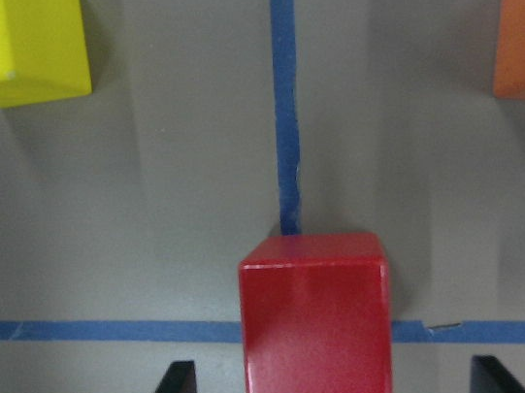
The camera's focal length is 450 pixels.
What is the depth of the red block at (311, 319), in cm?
15.1
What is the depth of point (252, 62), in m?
0.19
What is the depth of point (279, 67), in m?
0.19
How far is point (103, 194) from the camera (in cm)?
20.6
